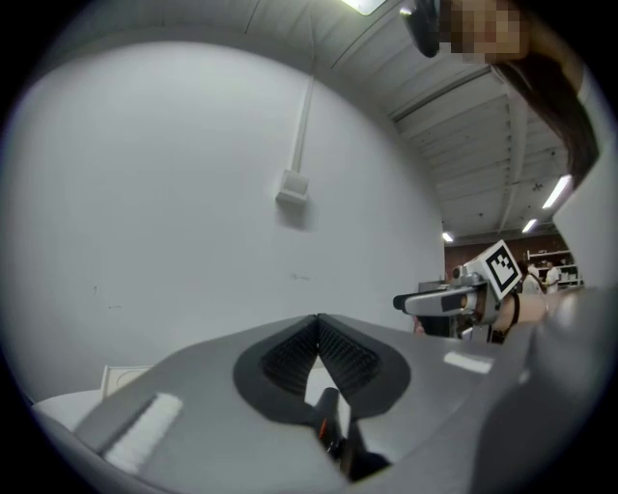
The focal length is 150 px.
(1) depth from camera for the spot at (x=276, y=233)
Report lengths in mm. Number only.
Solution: 409
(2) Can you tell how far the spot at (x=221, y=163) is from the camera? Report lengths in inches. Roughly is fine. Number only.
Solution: 13
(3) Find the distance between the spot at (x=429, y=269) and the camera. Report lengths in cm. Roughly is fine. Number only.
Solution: 103
